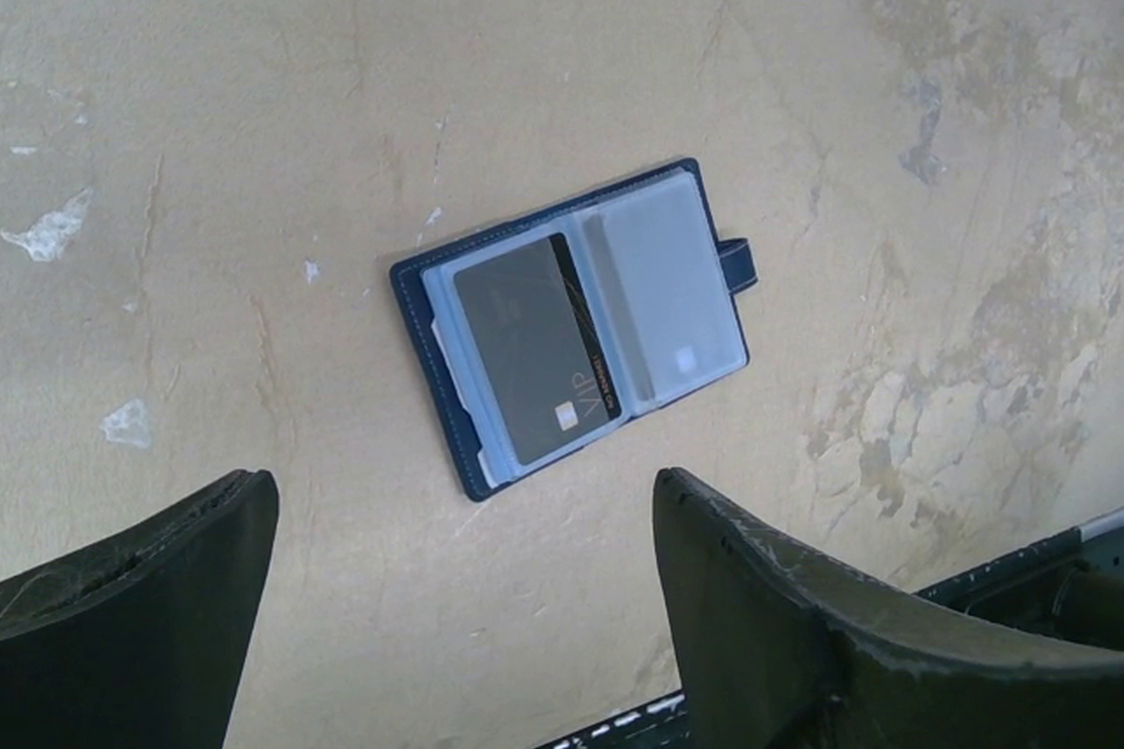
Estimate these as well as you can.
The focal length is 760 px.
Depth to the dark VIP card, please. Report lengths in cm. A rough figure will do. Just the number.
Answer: 31
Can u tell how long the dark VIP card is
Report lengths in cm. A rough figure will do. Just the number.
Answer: 8
